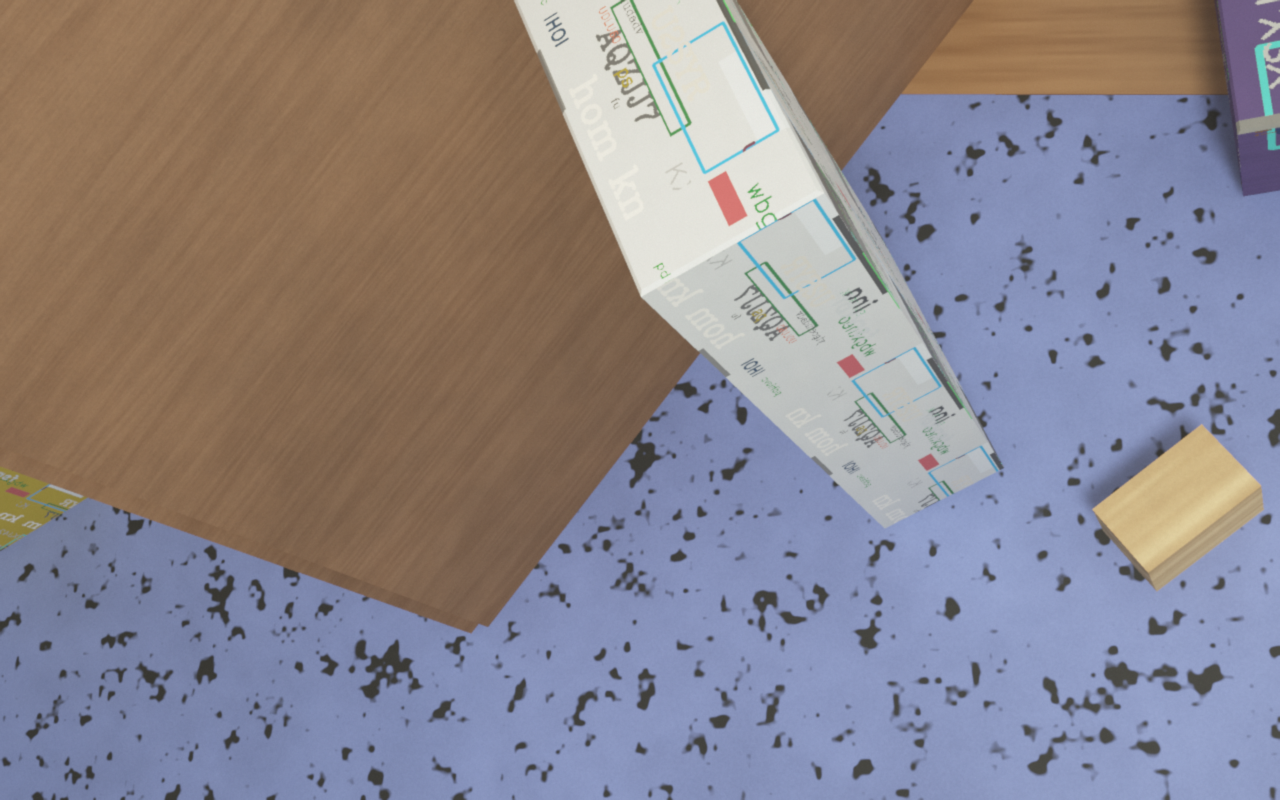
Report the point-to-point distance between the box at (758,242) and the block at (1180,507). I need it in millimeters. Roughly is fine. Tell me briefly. approx 169 mm
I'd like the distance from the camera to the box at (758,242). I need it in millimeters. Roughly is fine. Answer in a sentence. I'd say 276 mm.
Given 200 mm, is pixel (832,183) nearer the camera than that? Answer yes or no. No.
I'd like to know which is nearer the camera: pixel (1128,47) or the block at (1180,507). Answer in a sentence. The block at (1180,507) is in front.
